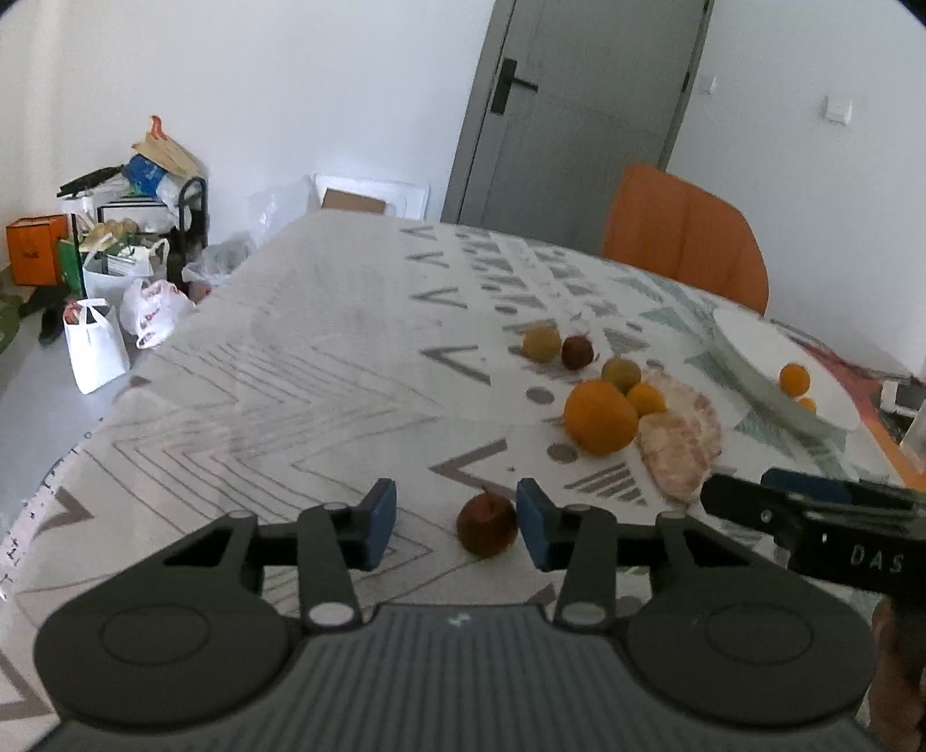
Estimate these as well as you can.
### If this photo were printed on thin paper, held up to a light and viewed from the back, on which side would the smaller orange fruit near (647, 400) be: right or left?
left

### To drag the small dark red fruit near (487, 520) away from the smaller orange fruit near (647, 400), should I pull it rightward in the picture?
no

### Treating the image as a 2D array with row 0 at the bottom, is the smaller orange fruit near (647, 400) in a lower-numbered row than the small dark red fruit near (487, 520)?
no

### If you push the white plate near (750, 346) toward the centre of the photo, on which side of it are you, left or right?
right

